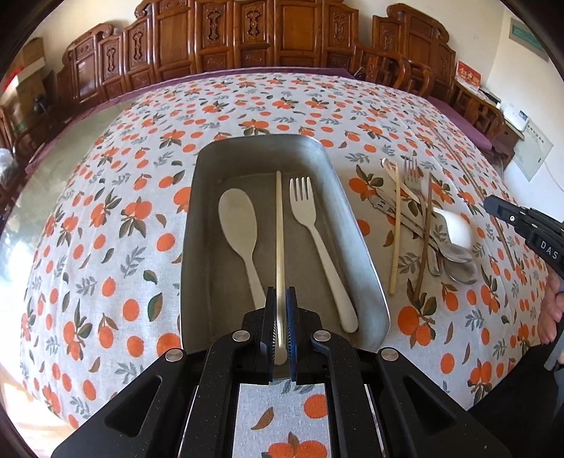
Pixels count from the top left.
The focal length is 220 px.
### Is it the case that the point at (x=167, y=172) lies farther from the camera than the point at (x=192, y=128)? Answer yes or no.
no

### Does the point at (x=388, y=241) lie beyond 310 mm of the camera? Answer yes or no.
no

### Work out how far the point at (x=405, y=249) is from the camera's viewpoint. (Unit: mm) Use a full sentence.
Along the camera's viewing axis, the point at (x=405, y=249) is 203 mm out.

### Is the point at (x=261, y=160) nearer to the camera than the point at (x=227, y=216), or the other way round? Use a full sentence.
Depth-wise, of the point at (x=227, y=216) and the point at (x=261, y=160), the nearer is the point at (x=227, y=216).

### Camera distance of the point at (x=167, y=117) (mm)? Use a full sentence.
The estimated depth of the point at (x=167, y=117) from the camera is 346 mm.

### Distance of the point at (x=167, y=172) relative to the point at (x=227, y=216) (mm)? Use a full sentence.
The segment joining the point at (x=227, y=216) and the point at (x=167, y=172) has a length of 140 mm.

